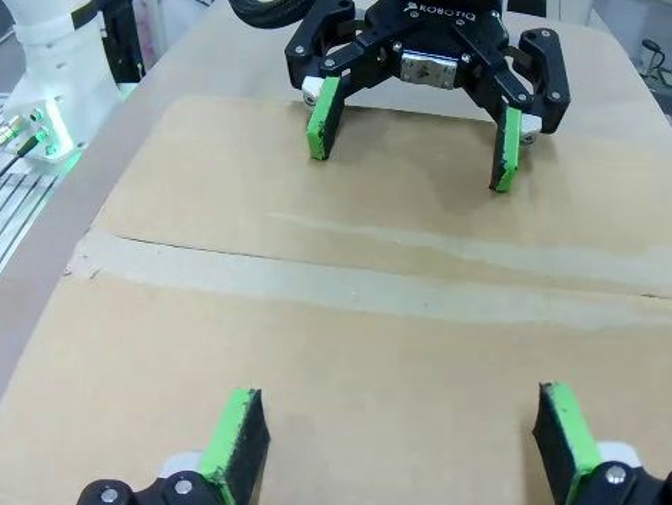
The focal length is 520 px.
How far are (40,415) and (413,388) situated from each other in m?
0.135

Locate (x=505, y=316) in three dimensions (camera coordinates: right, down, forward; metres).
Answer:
(0.066, 0.025, 0.194)

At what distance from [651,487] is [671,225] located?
0.768 ft

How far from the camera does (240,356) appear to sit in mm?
183

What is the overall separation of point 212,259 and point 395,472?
11.4 cm

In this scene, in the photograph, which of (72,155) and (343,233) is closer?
(343,233)

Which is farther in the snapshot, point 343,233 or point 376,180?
point 376,180

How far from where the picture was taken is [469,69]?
28.7 centimetres

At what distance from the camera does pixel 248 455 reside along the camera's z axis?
0.125m

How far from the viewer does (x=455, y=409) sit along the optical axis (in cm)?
16.7

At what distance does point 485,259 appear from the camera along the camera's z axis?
251 mm

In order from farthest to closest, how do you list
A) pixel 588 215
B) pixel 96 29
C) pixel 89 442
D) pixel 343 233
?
pixel 96 29, pixel 588 215, pixel 343 233, pixel 89 442

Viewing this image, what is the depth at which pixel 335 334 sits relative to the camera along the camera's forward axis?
0.620 feet

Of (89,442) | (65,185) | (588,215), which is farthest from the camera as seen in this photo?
(65,185)

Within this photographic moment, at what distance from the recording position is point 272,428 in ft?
0.533

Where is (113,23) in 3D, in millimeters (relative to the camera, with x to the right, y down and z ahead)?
(-878, -872, 1755)

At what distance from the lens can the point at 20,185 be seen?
2.027 feet

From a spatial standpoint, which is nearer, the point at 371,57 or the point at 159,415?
the point at 159,415

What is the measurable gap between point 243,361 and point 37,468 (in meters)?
0.086

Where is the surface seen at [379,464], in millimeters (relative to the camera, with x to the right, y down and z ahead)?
(13, 67, 154)

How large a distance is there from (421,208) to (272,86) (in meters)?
0.294

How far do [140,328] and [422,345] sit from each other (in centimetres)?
10.6

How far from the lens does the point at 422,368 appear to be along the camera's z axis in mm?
178
